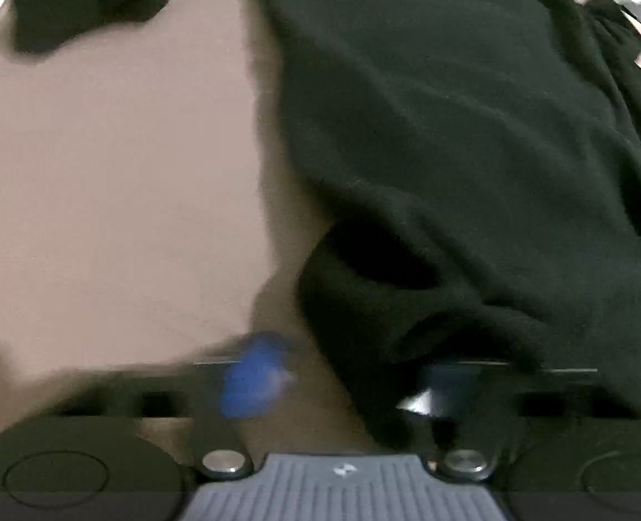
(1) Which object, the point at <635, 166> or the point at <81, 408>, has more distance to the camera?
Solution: The point at <635, 166>.
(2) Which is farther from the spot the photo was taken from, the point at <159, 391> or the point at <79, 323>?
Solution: The point at <79, 323>.
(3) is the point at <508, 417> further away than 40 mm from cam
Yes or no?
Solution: Yes.
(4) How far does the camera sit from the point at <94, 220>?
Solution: 149 mm.
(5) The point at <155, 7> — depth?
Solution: 213 mm.
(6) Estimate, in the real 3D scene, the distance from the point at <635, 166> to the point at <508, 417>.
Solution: 233 mm.
